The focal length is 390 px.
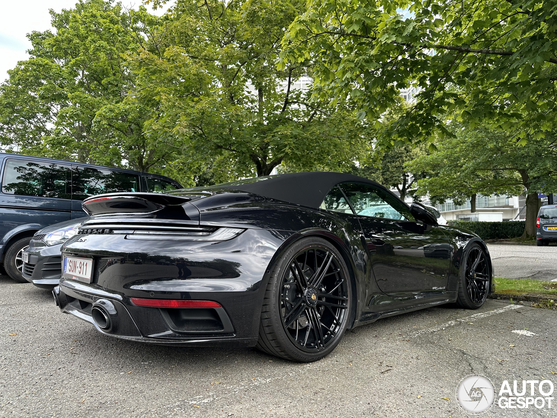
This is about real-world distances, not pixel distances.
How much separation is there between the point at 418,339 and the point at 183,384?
6.12ft

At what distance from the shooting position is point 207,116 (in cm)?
783

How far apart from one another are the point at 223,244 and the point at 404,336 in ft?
5.91

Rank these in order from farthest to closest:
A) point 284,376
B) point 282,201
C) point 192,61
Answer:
point 192,61 → point 282,201 → point 284,376

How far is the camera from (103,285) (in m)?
2.33

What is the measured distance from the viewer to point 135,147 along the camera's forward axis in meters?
15.7

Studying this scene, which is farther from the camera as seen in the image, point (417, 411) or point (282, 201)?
point (282, 201)

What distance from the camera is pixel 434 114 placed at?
17.1 feet

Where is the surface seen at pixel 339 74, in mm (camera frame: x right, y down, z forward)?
(716, -1572, 4543)

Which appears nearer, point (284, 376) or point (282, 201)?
point (284, 376)

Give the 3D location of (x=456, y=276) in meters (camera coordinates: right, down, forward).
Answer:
(1.80, 0.68, 3.94)

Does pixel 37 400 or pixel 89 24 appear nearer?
pixel 37 400

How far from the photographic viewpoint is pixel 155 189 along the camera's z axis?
7.42 m

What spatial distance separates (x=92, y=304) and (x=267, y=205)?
4.06 feet

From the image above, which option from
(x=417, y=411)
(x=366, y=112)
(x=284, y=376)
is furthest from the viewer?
(x=366, y=112)

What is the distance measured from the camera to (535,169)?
16.5m

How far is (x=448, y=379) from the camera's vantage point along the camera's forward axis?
7.48ft

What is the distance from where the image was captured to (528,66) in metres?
3.81

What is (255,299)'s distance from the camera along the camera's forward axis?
2.26 metres

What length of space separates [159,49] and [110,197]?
879 cm

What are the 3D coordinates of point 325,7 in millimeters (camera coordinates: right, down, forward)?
(535, -2274, 4395)

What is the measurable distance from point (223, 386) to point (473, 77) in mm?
4906

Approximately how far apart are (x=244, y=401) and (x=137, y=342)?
886 millimetres
